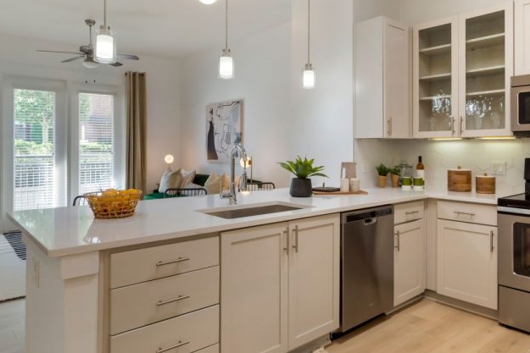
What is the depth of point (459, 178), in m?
3.22
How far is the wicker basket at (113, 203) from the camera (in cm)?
193.4
